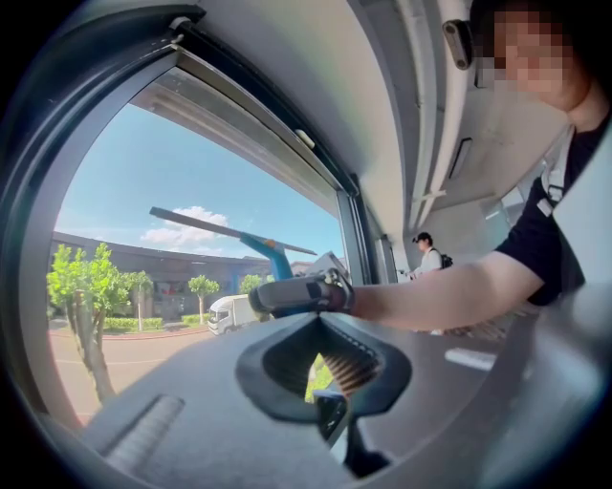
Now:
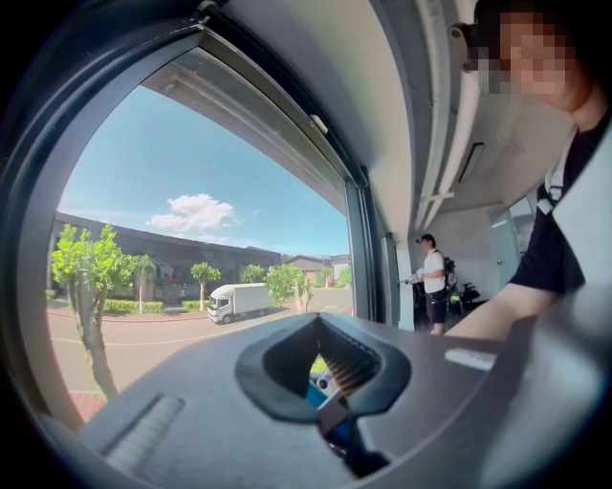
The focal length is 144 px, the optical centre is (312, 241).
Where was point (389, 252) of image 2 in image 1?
[386, 253]
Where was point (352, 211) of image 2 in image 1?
[345, 219]
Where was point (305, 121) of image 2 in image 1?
[291, 137]
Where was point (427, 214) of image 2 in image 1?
[421, 213]
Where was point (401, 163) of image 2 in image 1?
[391, 168]
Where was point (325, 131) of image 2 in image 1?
[312, 145]
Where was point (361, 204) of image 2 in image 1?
[354, 212]
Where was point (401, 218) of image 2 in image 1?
[394, 220]
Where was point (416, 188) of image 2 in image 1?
[407, 190]
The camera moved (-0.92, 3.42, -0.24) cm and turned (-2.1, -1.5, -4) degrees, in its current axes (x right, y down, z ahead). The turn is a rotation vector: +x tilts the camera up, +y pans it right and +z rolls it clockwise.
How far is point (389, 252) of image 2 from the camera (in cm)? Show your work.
In image 1: (386, 253)
Lens distortion: small
Corrected for the turn = (386, 253) rotated by (2.1, 1.5, 4) degrees = (390, 253)
Disparity in x = 390 − 389 = 1 px, too small to triangulate
Depth by eye ≈ 219.8 cm
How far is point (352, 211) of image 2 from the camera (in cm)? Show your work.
In image 1: (345, 219)
Lens distortion: small
Corrected for the turn = (345, 219) rotated by (2.1, 1.5, 4) degrees = (351, 216)
Disparity in y = 216 − 211 = 5 px, too small to triangulate
Depth by eye ≈ 65.4 cm
